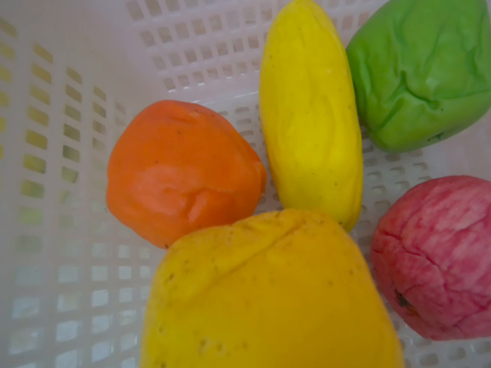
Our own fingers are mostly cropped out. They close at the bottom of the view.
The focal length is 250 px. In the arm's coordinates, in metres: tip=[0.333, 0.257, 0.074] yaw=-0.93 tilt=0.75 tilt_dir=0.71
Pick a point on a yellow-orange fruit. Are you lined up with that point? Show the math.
Yellow-orange fruit: at (269, 326)
Going straight down, the gripper lands at: (267, 352)
Offset right in the image ≈ 0.004 m
Offset up in the image ≈ 0.015 m
Image right, in the arm's axes = (cos(yaw), sin(yaw)) = (cos(-0.93), sin(-0.93)) = (0.598, -0.802)
Image up, in the arm's axes = (-sin(yaw), cos(yaw)) = (0.802, 0.598)
Move = offset right · image right + offset up · image up = 0.004 · (0.598, -0.802) + 0.015 · (0.802, 0.598) = (0.014, 0.006) m
Target = tip + move = (0.333, 0.257) + (0.014, 0.006) = (0.347, 0.263) m
Distance to move = √(0.014² + 0.006²) = 0.015 m
Lined up (within 0.02 m)? 0.015 < 0.02, so yes
